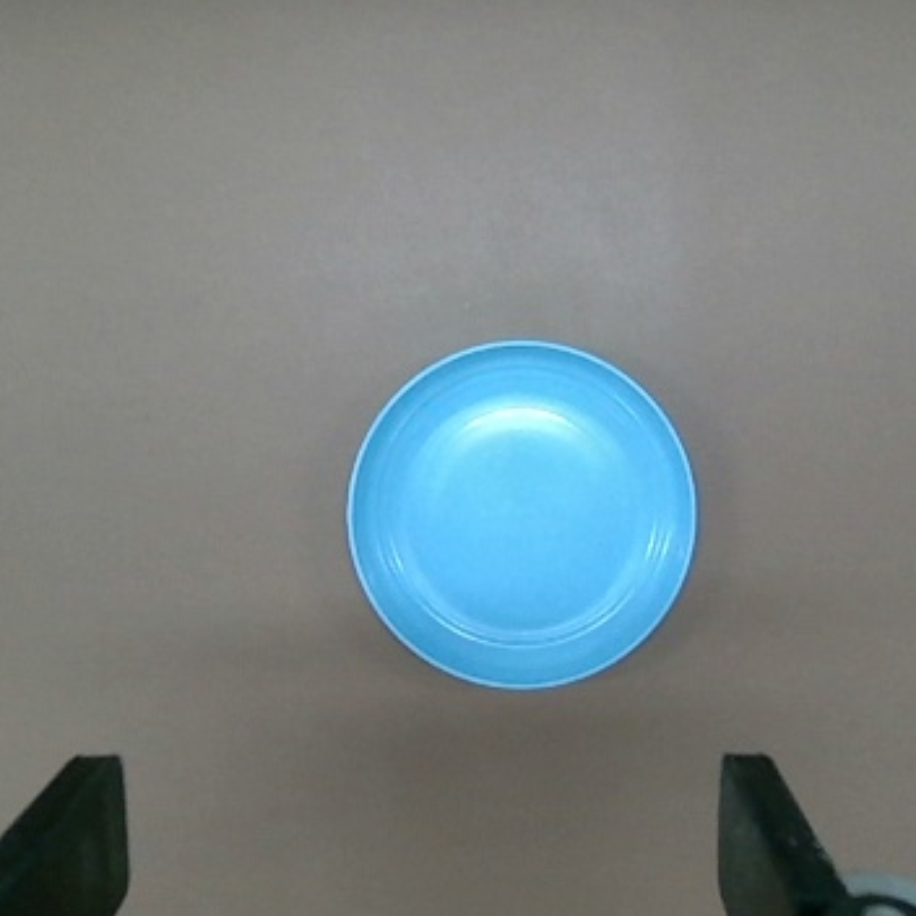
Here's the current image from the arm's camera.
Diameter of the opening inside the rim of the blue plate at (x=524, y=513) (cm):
19
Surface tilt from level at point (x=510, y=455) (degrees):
0
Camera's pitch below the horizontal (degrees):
85
